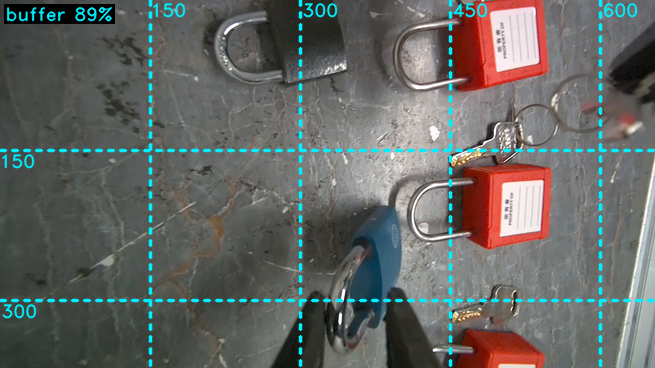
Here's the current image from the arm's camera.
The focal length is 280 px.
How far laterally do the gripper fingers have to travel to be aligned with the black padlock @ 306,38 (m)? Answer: Left 0.018 m
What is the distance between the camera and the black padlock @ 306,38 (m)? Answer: 0.115 m
